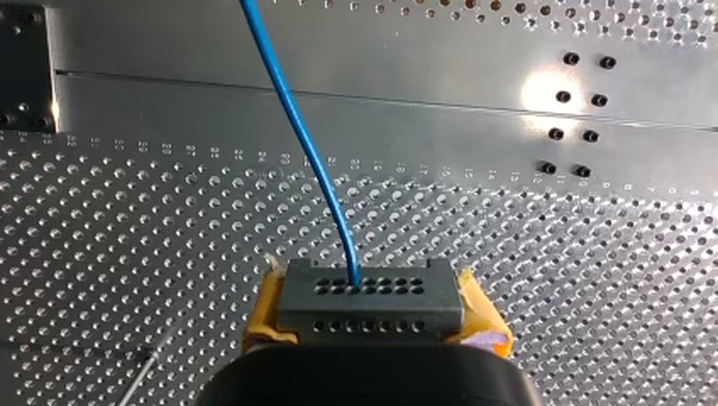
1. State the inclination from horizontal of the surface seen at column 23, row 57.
1°
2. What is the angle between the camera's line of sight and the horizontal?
74°
